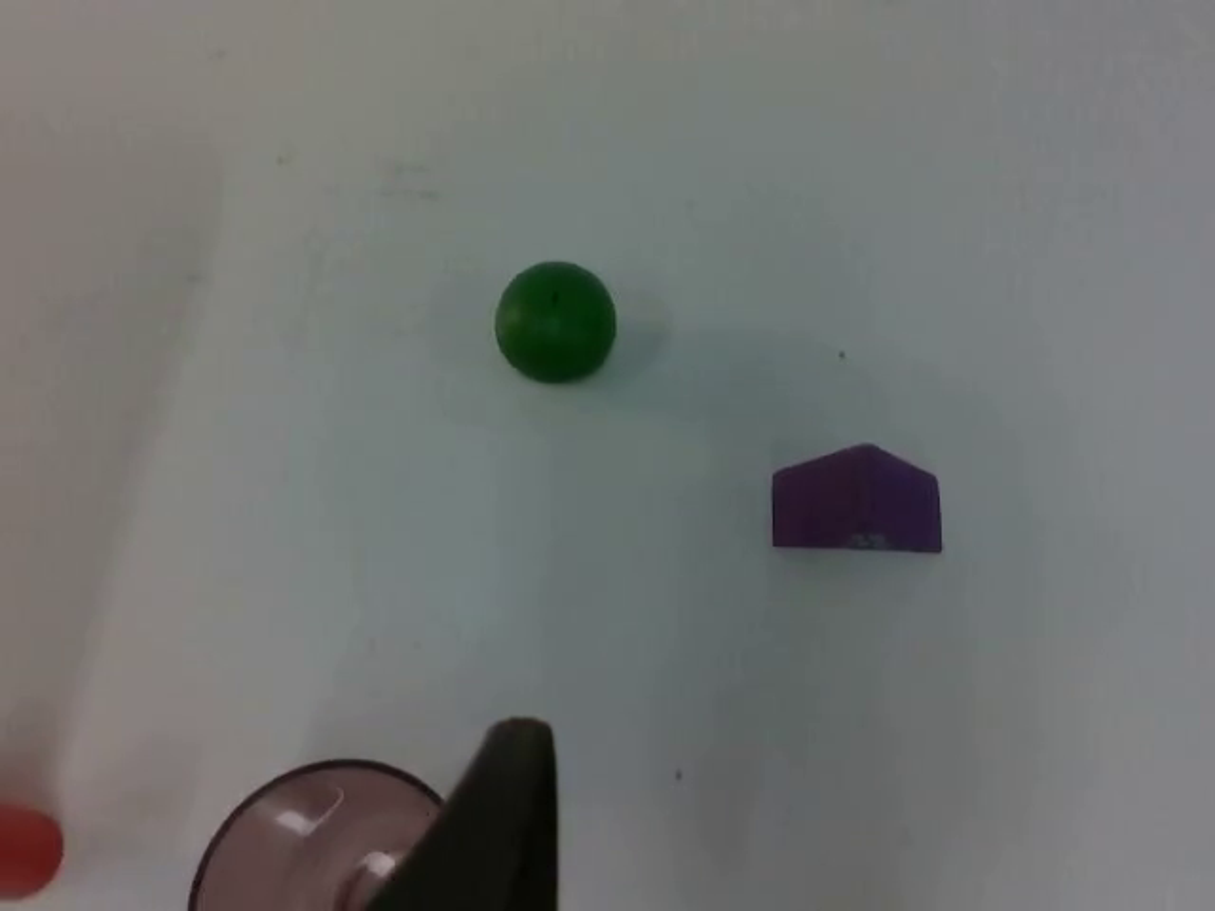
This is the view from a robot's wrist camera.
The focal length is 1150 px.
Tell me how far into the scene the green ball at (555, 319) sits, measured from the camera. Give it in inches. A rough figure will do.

16 inches.

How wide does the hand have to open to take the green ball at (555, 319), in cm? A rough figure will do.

4 centimeters.

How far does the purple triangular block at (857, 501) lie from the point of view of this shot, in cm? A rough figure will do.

39 centimeters.

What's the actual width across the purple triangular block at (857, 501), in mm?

35 millimeters.

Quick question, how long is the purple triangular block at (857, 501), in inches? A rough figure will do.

2 inches.

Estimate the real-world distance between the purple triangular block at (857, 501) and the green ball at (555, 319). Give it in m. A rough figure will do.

0.12 meters.

